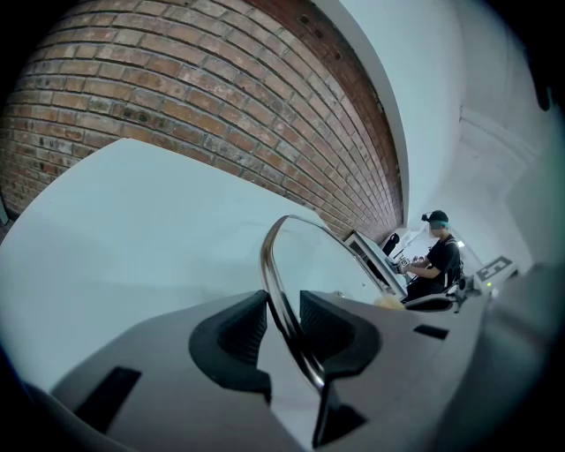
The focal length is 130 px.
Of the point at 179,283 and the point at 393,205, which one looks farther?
the point at 393,205

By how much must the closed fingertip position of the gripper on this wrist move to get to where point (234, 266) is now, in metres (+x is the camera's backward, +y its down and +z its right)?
(-0.061, 0.001, -0.071)

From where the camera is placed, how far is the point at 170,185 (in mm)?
196

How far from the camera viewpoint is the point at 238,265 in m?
0.176

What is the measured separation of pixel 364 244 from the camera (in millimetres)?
1238

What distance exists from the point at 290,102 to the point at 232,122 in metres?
0.222

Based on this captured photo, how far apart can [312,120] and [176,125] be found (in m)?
0.509

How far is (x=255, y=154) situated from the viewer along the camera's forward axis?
0.483 metres

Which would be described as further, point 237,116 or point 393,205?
point 393,205

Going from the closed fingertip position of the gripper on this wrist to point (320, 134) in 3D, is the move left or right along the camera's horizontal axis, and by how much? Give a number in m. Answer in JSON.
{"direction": "right", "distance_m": 0.164}

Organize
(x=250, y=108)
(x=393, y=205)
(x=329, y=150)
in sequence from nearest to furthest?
1. (x=250, y=108)
2. (x=329, y=150)
3. (x=393, y=205)

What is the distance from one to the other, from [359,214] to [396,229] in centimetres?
200.5

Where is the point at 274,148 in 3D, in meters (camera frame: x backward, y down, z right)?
(-0.495, -0.312, -0.029)

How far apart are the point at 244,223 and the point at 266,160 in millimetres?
375

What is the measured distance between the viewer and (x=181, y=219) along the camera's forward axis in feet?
0.546

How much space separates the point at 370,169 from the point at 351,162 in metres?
0.221

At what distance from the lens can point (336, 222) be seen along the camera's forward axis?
1078mm

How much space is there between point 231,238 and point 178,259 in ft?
0.290

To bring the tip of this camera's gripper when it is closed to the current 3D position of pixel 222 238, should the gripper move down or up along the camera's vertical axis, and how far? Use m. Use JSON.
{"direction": "up", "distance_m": 0.034}

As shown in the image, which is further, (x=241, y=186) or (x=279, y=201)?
(x=279, y=201)

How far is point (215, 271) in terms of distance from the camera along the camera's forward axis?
0.148 metres

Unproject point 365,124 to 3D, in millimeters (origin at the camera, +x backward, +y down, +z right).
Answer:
(-538, -536, 442)

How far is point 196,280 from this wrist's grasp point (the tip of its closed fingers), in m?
0.101

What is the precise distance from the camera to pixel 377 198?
3.561ft

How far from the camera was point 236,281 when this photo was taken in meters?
0.155

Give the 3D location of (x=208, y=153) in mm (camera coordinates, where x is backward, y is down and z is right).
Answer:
(-413, -263, -261)

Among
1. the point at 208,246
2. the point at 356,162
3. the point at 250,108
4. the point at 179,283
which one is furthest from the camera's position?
the point at 356,162
